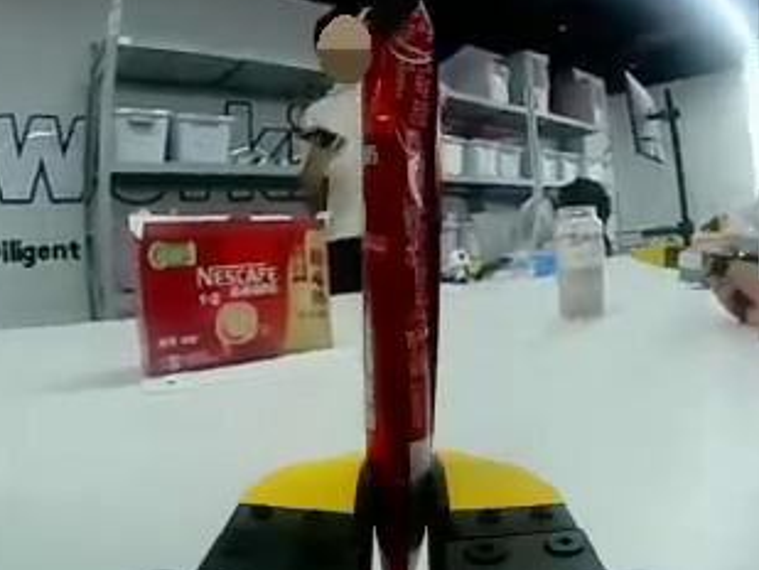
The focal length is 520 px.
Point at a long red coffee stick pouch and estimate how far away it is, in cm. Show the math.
Pixel: (399, 82)
Endpoints: (363, 291), (437, 290)
Size in pixels = √((437 − 363)² + (291 − 290)²) = 74 px
Real size ≈ 1.4 cm
Depth = focal length × real size ÷ size in pixels = 520 × 1.4 ÷ 74 = 9.8 cm
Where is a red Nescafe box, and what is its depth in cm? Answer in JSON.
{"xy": [234, 291], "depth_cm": 56.8}
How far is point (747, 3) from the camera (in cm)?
362.6
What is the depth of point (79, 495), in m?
0.22
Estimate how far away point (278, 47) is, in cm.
315.0
